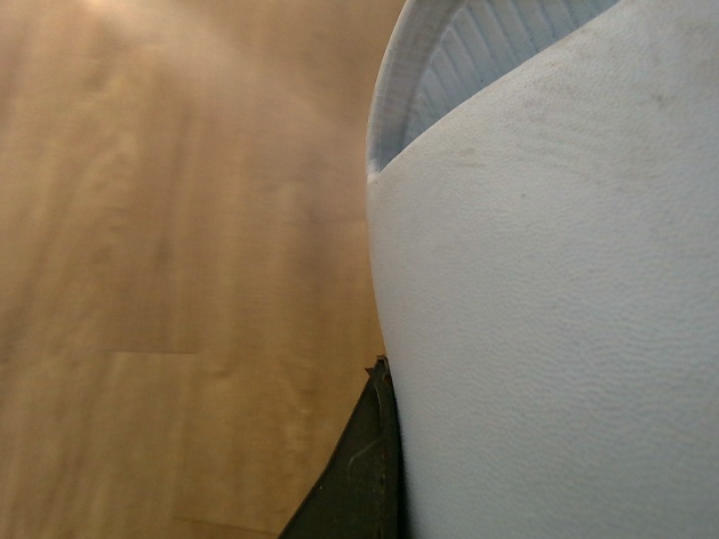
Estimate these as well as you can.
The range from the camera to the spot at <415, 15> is 8.6 cm.
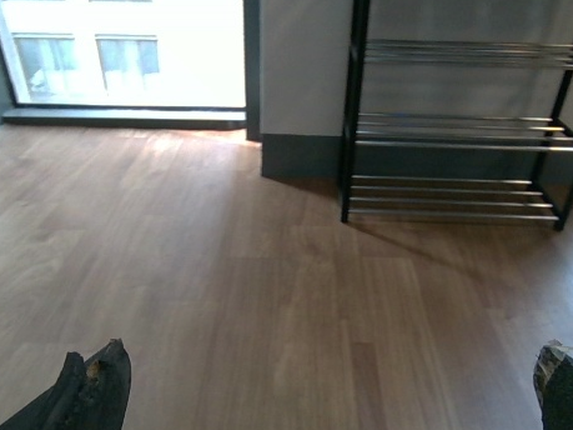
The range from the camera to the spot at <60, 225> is 107.5 cm.
